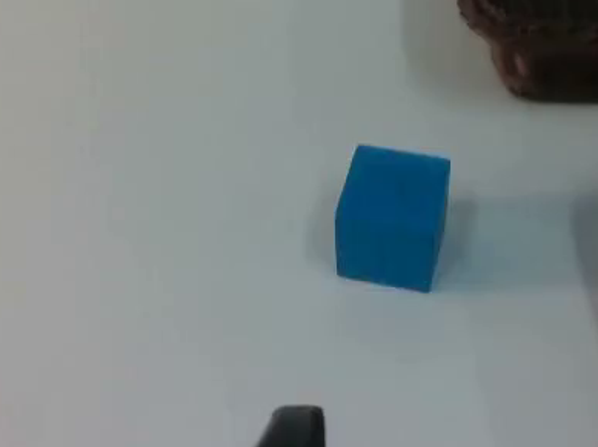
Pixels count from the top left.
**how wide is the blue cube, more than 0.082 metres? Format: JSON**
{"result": false}

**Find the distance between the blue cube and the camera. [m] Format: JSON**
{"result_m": 0.447}

